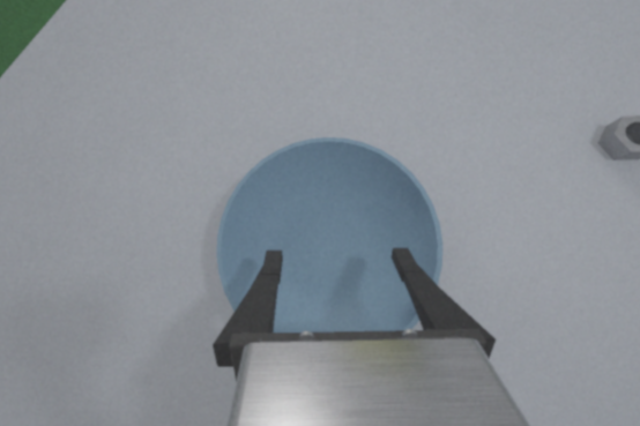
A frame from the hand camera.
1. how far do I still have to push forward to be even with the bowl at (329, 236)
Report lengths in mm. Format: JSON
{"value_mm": 41}
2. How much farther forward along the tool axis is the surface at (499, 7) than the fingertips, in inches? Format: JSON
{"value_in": 6}
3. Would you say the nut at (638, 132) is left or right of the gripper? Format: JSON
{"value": "right"}
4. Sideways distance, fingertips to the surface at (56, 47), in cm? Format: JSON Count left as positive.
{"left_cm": 27}
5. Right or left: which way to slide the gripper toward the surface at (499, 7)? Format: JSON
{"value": "right"}
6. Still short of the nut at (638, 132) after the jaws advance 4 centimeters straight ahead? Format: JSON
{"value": true}
